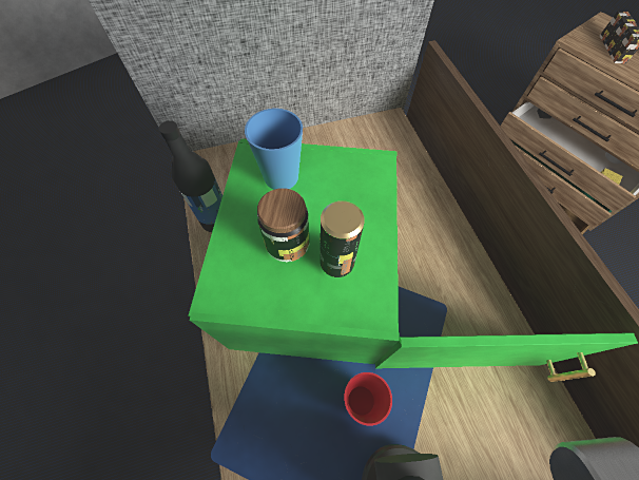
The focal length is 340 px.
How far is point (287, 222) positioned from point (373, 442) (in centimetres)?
45.5

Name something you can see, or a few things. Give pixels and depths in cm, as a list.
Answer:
- cup [276,136]: 55.4 cm
- jar [284,224]: 42.9 cm
- bottle [193,177]: 64.4 cm

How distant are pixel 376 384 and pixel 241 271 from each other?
0.31m

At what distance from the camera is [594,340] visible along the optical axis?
0.47 m

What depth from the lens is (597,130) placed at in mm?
1290

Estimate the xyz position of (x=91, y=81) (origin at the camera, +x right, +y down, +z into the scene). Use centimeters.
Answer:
(-137.4, -95.1, 202.5)

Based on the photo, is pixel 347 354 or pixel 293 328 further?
pixel 347 354

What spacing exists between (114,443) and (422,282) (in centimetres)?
118.6

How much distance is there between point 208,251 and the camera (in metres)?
0.53

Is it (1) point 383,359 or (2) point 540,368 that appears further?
(2) point 540,368

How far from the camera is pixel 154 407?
1219 millimetres

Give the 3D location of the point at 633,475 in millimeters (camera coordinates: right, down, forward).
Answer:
(267, 201, 285)

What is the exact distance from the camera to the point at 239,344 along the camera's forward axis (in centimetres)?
62.1

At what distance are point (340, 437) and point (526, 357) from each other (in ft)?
1.17

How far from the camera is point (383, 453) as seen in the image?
0.58 metres

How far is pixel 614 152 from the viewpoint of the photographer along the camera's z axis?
4.221 feet

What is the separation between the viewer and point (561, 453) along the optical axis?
0.32 meters

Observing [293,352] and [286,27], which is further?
[286,27]
